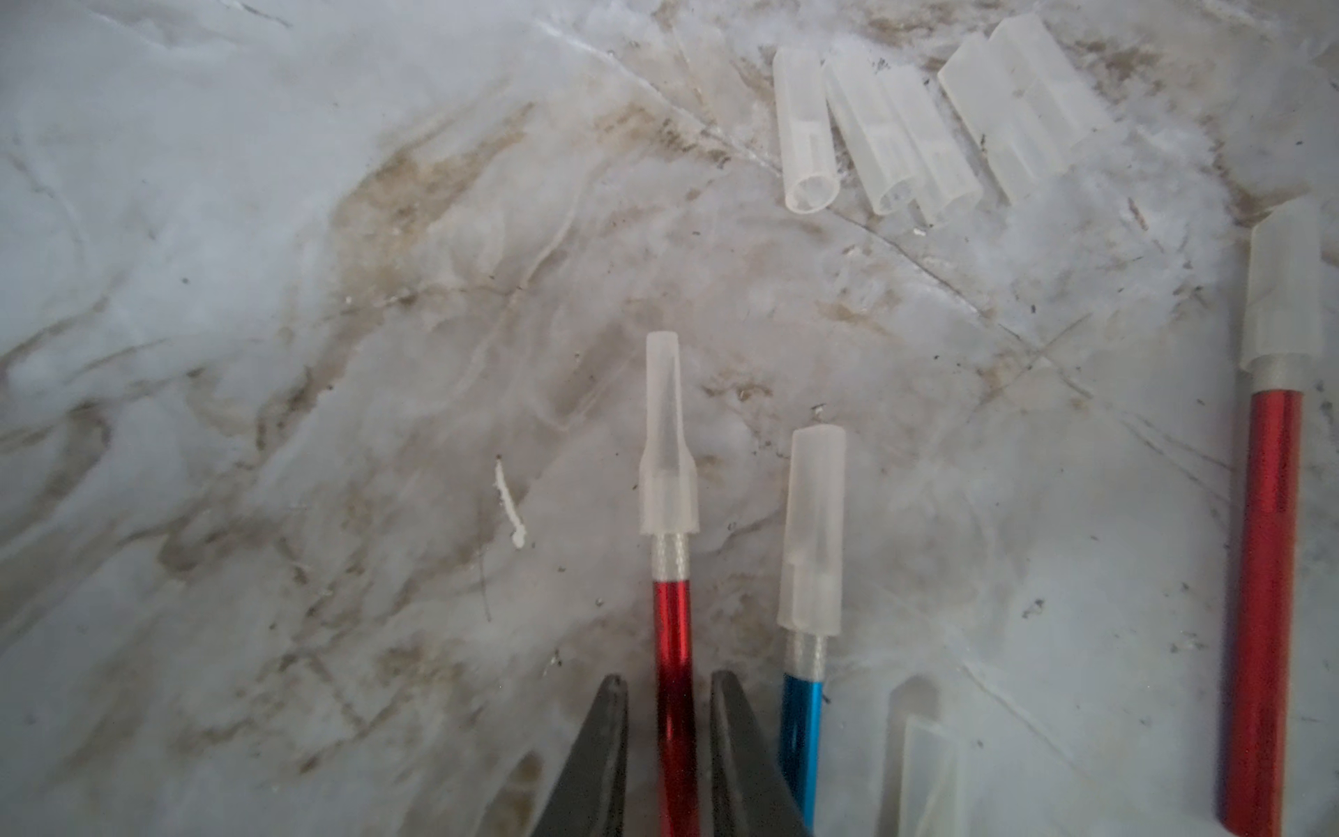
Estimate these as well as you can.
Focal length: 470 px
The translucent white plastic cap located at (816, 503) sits 10.4 centimeters from the camera.
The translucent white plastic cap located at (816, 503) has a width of 1.3 centimeters.
